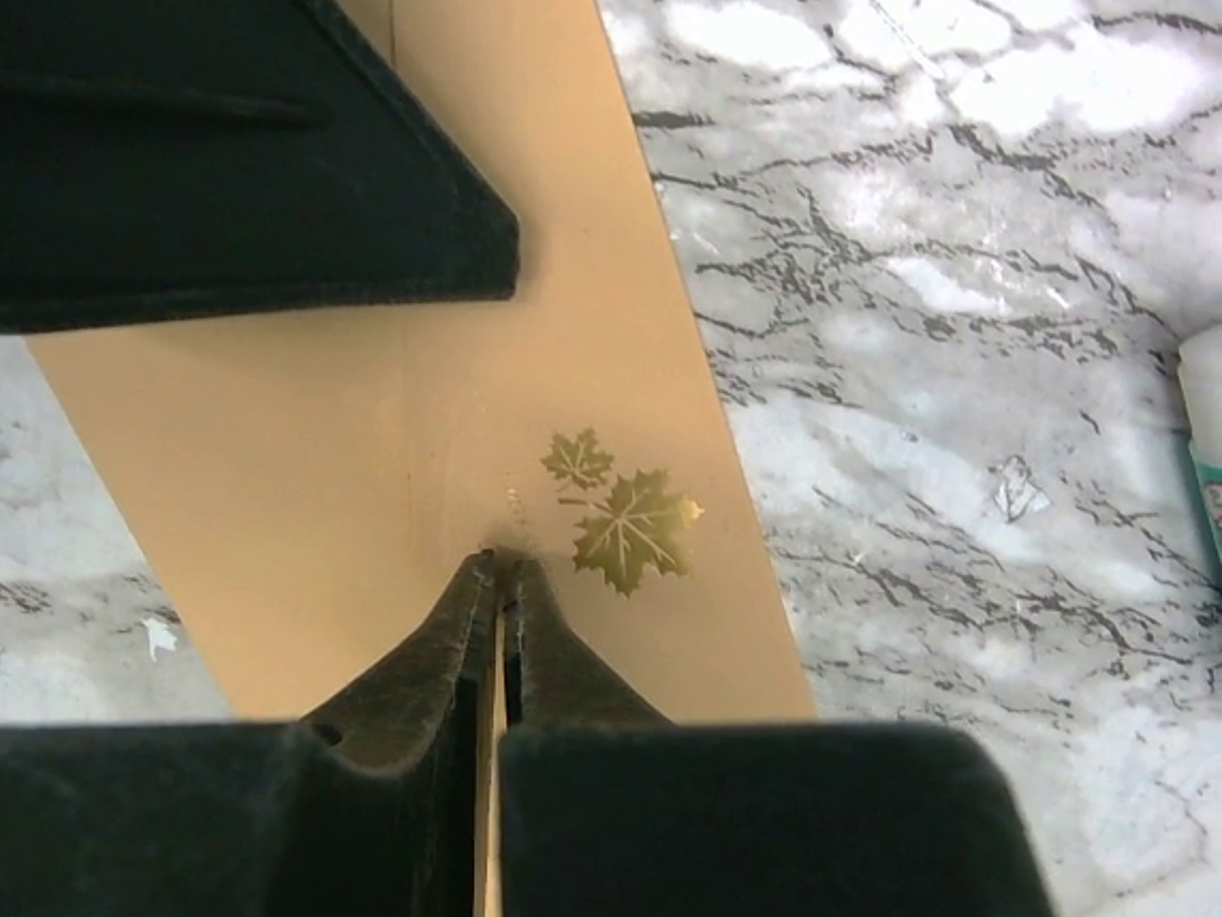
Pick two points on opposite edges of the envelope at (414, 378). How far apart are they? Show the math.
Physical size ≈ 11.0 cm
Opposite edges: (103, 477), (684, 294)
Size in the image = √((684 − 103)² + (477 − 294)²) = 609 px
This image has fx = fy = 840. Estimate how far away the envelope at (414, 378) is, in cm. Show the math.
Distance = focal length × physical size ÷ size in the image = 840 × 11.0 ÷ 609 = 15.2 cm
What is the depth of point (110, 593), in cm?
16.4
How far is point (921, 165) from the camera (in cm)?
12.5
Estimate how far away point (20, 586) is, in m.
0.165
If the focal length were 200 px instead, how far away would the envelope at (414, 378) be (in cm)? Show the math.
Distance = focal length × physical size ÷ size in the image = 200 × 11.0 ÷ 609 = 3.6 cm
